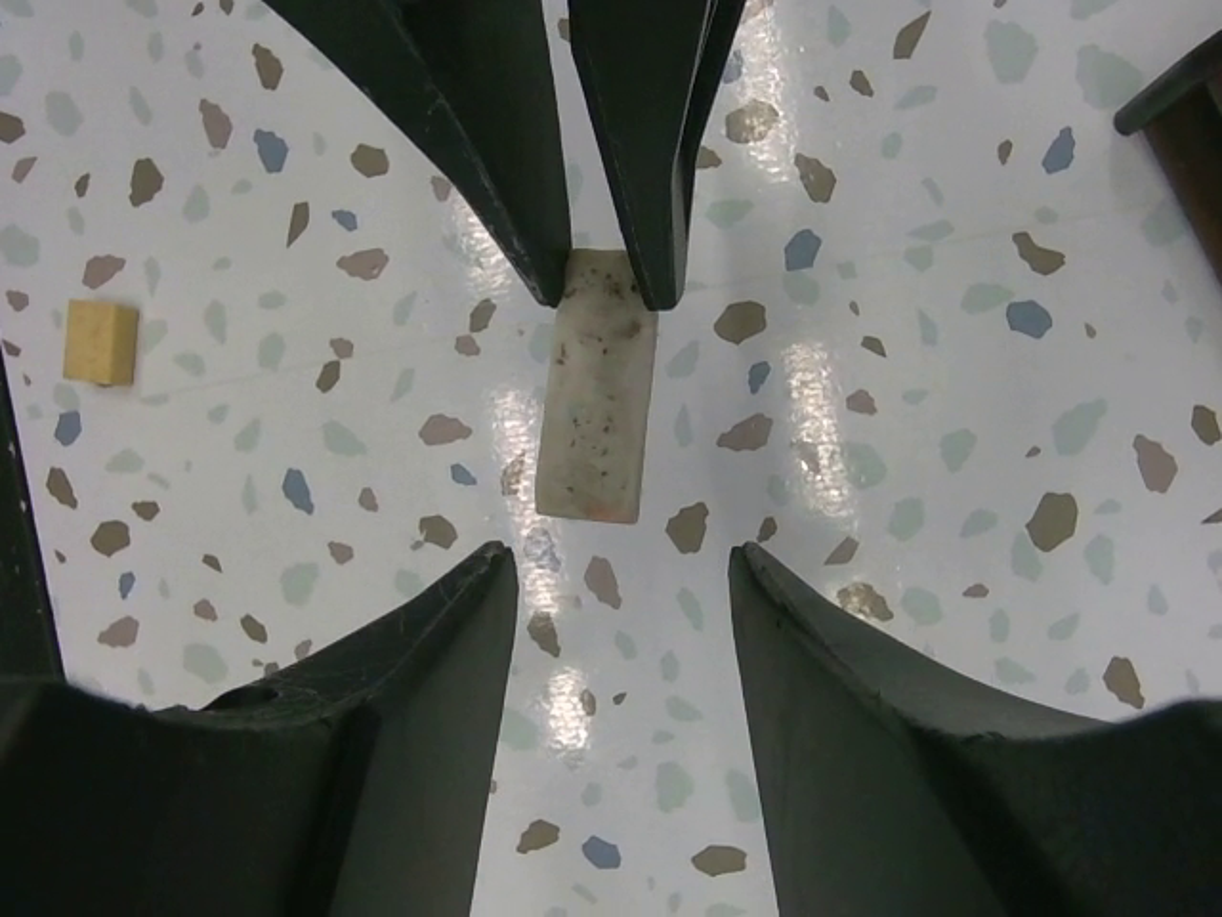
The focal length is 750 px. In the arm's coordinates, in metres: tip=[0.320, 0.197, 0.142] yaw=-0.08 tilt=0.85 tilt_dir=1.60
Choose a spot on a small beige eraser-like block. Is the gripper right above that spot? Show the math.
Small beige eraser-like block: pixel (100, 348)
Going straight down, the gripper lands at: (667, 506)
Offset right in the picture ≈ -0.227 m
Offset up in the picture ≈ 0.061 m
Picture right, in the arm's axes = (cos(yaw), sin(yaw)) = (cos(-0.08), sin(-0.08)) = (0.997, -0.080)
Picture up, in the arm's axes = (-sin(yaw), cos(yaw)) = (0.080, 0.997)
Move = offset right * picture right + offset up * picture up = -0.227 * (0.997, -0.080) + 0.061 * (0.080, 0.997) = (-0.221, 0.079) m
Target = tip + move = (0.320, 0.197) + (-0.221, 0.079) = (0.099, 0.276) m
Distance to move = sqrt((-0.221)^2 + 0.079^2) = 0.235 m
Lined up (within 0.02 m)? 0.235 >= 0.02, so no
